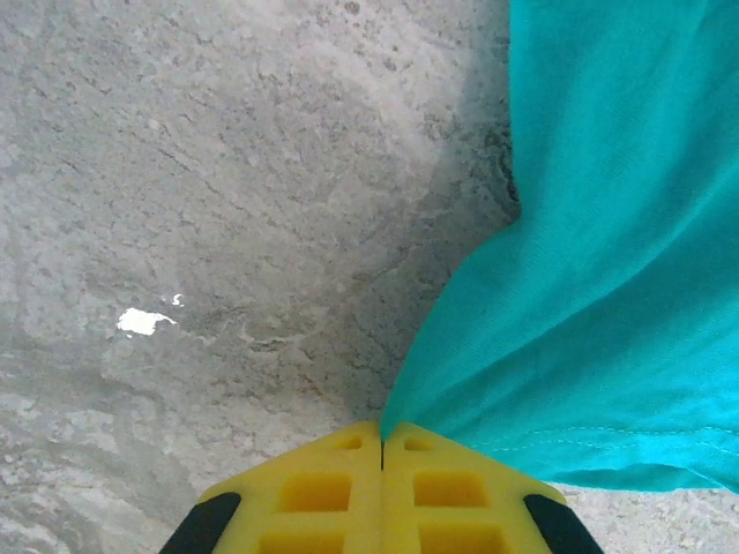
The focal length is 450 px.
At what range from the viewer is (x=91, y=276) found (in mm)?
90

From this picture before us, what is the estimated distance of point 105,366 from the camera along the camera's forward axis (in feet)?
0.313

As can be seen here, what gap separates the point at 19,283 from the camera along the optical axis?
88 millimetres

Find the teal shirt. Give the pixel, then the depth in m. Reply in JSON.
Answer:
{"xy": [601, 254], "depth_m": 0.101}

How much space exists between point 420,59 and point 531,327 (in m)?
0.062

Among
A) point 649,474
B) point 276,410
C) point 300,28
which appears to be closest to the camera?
point 300,28

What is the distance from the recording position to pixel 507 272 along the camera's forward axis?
3.86 inches

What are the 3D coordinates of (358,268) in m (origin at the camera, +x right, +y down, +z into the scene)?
(-0.004, -0.002, 0.098)

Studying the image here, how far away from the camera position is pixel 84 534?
0.106m

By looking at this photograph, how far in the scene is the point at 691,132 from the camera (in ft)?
0.317

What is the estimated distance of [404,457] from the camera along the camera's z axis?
0.074 metres

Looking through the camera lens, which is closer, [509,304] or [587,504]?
[509,304]

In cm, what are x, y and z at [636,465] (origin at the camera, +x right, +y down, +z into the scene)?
(7.3, 5.3, 12.6)

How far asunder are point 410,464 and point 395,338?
3.6 centimetres

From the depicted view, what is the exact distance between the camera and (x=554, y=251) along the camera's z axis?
98 mm

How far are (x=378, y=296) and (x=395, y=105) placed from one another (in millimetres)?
40

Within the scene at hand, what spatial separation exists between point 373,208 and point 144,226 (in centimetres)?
4.6

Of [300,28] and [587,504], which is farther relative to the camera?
[587,504]
